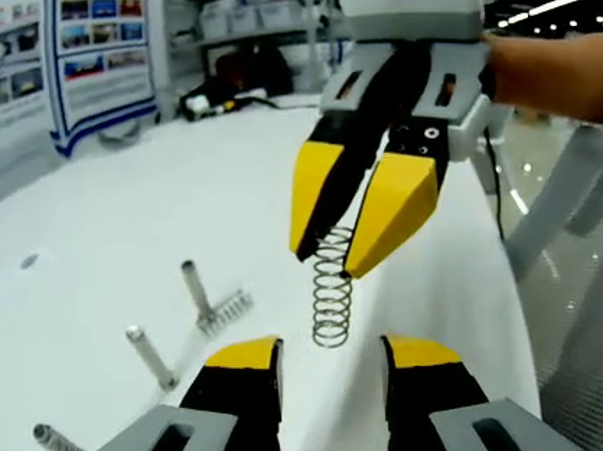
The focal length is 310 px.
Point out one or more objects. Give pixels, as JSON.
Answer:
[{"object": "spring", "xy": [332, 290]}]

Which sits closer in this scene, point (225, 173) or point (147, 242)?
point (147, 242)

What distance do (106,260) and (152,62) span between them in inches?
101.72

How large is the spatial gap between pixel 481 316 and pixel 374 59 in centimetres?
21.0

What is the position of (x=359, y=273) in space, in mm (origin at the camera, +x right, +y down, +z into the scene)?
(19, 16, 101)

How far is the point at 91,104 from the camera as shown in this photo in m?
1.739

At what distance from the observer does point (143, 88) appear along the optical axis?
2177 millimetres

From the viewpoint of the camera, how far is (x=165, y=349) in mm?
216

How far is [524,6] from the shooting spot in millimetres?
3587

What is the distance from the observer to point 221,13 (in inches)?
84.60

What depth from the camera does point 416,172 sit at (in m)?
0.099

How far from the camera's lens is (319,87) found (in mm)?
2209

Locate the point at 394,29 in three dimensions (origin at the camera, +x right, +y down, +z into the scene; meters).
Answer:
(0.048, -0.103, 0.132)

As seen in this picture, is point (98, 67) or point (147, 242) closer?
point (147, 242)

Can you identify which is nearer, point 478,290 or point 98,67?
point 478,290

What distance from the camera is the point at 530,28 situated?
149.66 inches

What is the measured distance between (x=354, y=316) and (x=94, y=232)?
389mm

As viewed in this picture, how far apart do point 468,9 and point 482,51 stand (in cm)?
2.3
